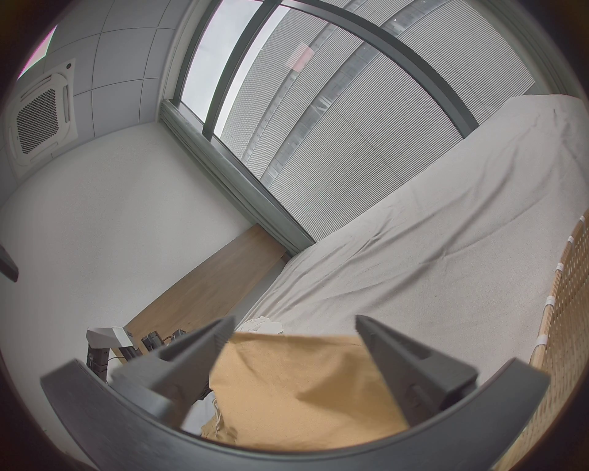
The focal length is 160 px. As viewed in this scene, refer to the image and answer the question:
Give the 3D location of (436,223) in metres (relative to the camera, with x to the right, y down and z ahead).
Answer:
(0.350, -0.032, 0.310)

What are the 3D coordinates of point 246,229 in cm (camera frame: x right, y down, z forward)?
(-45.6, -6.8, 149.0)

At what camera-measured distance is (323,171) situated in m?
1.070

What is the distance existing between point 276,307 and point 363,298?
0.495m

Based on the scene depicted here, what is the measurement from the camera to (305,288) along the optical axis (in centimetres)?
65.4

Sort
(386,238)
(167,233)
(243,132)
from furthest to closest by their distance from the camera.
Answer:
1. (243,132)
2. (167,233)
3. (386,238)

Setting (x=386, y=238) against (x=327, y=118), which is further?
(x=327, y=118)

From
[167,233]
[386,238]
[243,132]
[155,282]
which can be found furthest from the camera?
[243,132]

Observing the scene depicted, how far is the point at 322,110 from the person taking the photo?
0.856 metres

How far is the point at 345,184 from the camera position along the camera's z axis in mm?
1035

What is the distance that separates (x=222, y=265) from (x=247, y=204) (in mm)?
580

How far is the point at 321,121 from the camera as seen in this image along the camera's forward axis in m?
0.899

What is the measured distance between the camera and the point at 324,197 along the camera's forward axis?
3.806ft

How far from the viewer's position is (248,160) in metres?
1.368

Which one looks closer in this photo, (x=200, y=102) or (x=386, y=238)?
(x=386, y=238)

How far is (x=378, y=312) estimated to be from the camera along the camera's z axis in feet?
0.874

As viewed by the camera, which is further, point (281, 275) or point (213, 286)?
point (281, 275)

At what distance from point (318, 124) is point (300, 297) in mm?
1040

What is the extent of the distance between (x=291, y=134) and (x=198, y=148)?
100.0cm

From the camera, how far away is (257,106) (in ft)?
3.421

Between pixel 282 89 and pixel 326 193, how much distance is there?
32.97 inches

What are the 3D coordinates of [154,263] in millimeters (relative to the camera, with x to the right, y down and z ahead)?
(-992, 196, 893)

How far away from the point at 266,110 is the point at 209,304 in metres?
1.472
